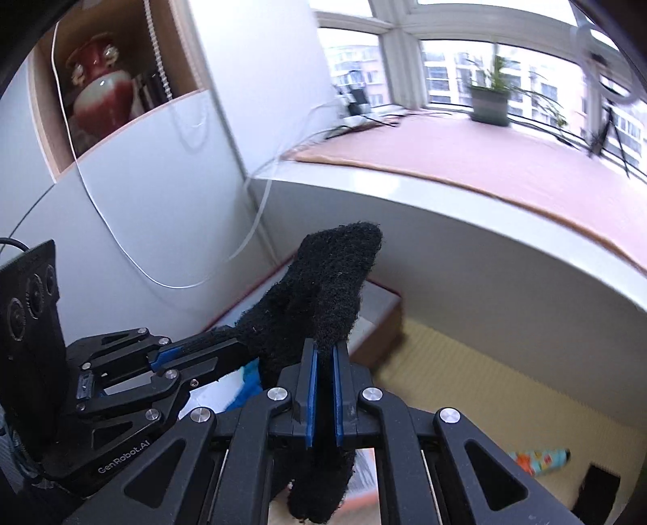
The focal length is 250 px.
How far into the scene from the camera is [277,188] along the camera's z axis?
1.269ft

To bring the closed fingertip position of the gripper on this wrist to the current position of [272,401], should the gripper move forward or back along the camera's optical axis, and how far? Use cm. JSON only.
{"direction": "back", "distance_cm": 6.0}

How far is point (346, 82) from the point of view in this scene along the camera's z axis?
19.53 inches

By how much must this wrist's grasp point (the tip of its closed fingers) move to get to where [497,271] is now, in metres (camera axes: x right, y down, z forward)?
(0.167, -0.045, 0.072)

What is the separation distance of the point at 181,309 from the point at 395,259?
39.7cm

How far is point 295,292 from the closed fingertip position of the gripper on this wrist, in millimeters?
36

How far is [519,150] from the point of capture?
0.29 meters

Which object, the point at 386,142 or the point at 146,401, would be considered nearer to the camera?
the point at 146,401

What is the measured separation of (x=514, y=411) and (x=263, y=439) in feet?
1.04

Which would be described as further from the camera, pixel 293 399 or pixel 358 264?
pixel 358 264

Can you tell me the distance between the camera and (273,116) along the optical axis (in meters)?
0.41

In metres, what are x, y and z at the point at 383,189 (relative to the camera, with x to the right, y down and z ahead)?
(0.065, -0.101, 0.260)

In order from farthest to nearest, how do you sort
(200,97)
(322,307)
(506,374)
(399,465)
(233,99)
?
(233,99) > (200,97) > (506,374) > (322,307) > (399,465)

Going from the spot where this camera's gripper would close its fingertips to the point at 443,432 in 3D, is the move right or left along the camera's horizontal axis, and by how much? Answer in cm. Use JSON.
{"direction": "right", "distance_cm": 3.3}

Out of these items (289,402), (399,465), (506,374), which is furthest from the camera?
(506,374)

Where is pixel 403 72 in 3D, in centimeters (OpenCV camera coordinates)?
(28.0, -74.2, 62.5)

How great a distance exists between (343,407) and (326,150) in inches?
17.48

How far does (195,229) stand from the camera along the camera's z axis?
40.0 centimetres

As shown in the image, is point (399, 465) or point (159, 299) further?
point (159, 299)

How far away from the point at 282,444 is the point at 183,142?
0.44 m

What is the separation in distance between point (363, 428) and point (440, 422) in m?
0.02

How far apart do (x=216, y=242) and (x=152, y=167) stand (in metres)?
0.19

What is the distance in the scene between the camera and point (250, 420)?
0.06 meters

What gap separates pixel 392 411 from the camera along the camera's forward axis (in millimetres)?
67

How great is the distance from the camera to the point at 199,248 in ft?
1.37

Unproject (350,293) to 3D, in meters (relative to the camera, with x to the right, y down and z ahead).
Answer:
(0.012, 0.007, 0.117)

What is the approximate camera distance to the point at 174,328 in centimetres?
42.7
